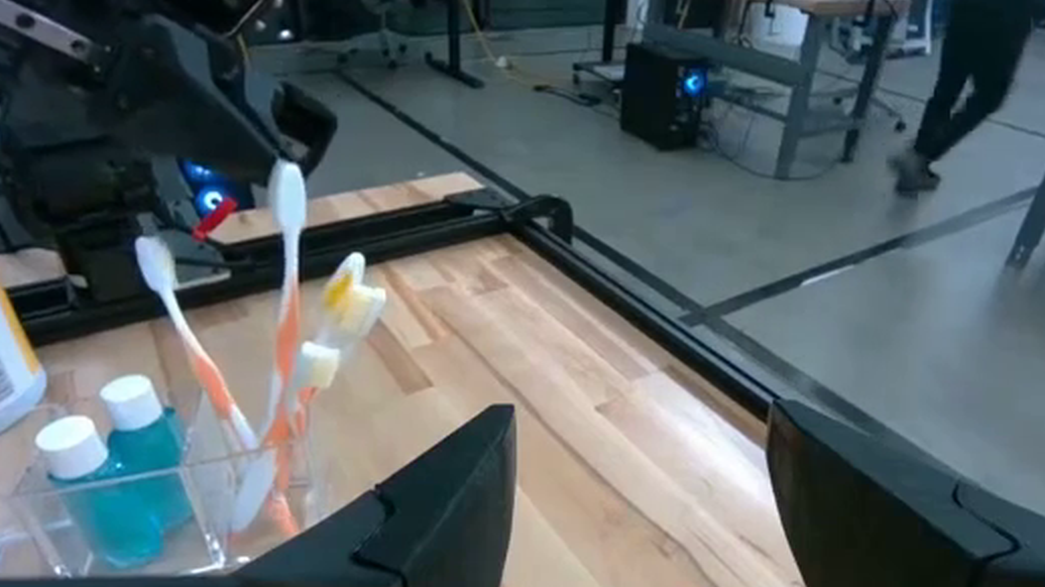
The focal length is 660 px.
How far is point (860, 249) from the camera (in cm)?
273.3
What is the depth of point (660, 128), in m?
3.57
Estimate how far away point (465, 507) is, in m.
0.08
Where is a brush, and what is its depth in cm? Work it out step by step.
Position in the image: (154, 253)
Edges: (143, 236), (242, 448)
Size in the image = √((242 − 143)² + (448 − 236)²) = 234 px
Real size ≈ 12.7 cm
Depth = focal length × real size ÷ size in the image = 660 × 12.7 ÷ 234 = 35.8 cm
